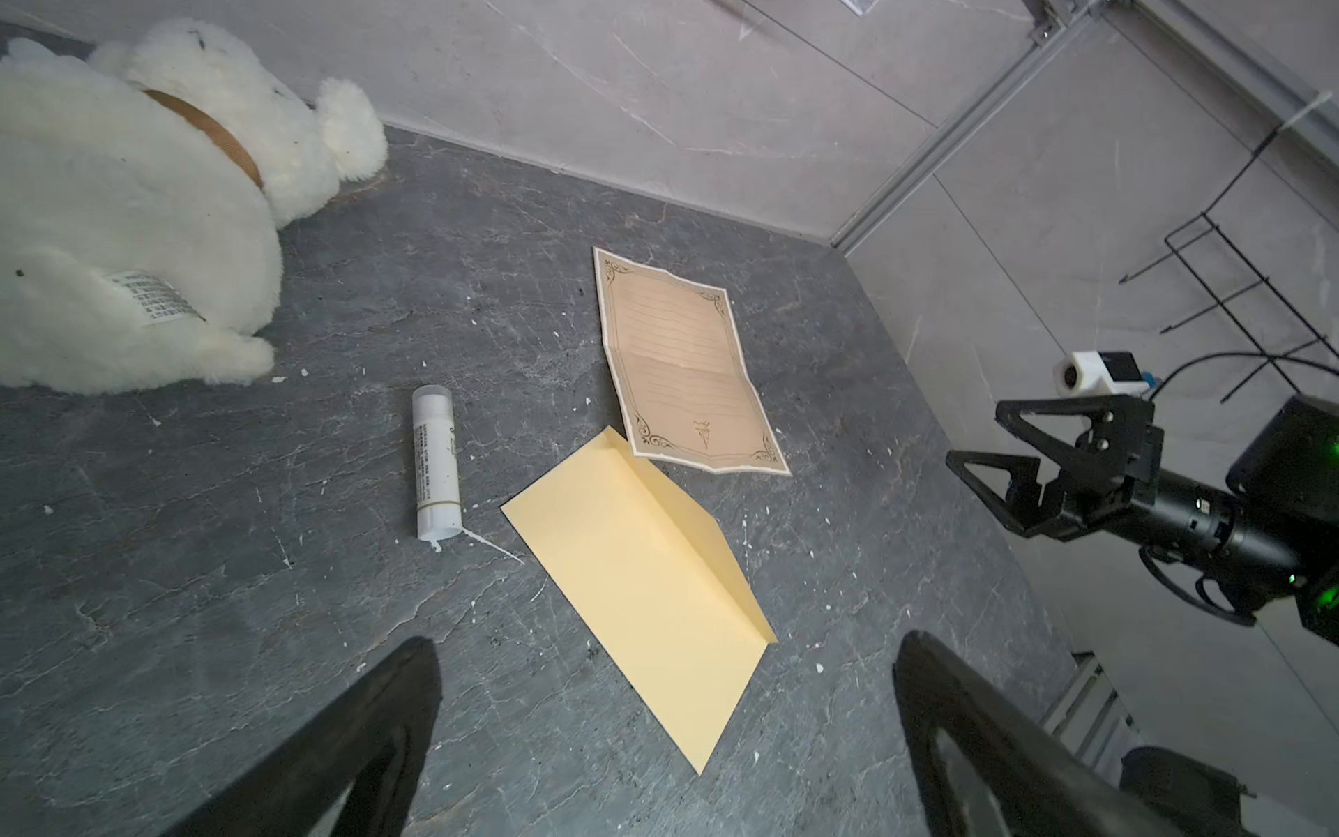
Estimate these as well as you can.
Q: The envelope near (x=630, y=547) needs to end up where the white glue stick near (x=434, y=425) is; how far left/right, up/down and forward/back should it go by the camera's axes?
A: 127 mm to the left, 95 mm up, 58 mm back
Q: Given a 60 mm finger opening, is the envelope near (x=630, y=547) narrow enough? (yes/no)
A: no
